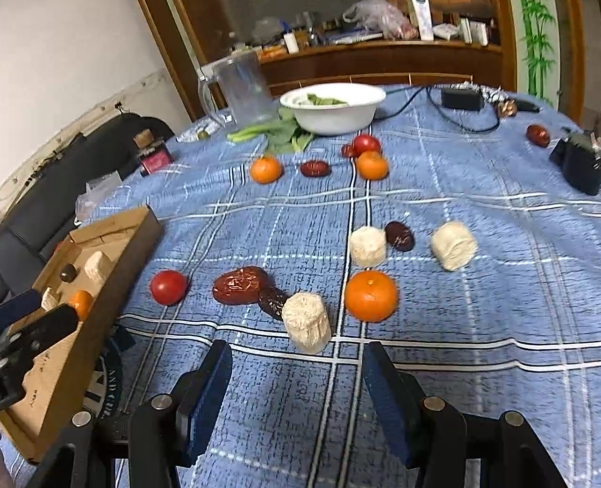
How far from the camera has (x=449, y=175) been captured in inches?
10.35

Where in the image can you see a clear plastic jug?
(239,88)

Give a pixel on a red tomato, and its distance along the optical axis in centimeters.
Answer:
(168, 287), 21.9 centimeters

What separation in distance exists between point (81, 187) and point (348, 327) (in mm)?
1282

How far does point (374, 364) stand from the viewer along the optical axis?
9.5cm

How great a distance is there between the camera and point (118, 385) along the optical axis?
17.7 centimetres

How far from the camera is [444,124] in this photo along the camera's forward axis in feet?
1.157

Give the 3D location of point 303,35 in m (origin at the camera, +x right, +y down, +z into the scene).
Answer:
(0.014, -0.802, 0.884)

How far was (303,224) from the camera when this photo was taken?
0.849 ft

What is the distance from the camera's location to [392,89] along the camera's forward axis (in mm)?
511

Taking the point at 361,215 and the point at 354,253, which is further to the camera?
the point at 361,215

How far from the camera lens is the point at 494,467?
0.144 ft

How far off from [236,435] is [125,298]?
0.620 ft

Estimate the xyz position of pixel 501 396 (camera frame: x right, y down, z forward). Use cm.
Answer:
(11.2, 8.0, 11.2)

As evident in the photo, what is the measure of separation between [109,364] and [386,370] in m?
0.228

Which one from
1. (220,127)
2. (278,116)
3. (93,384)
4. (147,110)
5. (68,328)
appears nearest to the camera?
(68,328)

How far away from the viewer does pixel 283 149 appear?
0.390 m

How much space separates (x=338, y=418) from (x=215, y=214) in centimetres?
25.4

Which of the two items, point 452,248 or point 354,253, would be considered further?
point 354,253
